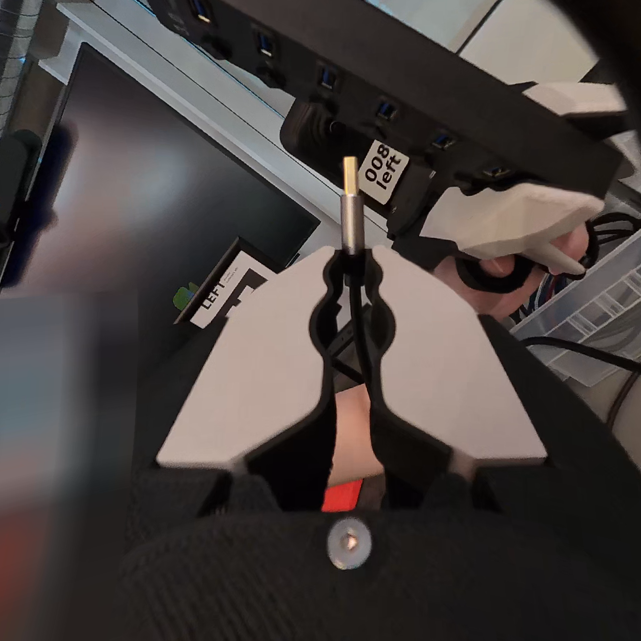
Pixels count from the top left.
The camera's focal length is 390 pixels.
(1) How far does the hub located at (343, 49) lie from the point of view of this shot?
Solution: 10.6 centimeters.
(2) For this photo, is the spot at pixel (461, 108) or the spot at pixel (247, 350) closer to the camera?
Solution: The spot at pixel (247, 350).
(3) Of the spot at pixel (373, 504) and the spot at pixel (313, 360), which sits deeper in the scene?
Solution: The spot at pixel (373, 504).
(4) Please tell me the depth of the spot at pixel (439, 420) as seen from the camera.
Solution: 7.2 centimeters.
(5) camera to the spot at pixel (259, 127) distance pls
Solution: 267.2 centimeters.
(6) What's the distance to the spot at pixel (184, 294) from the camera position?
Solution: 171.6 centimeters.
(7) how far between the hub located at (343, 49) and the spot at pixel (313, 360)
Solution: 9.2 centimeters.
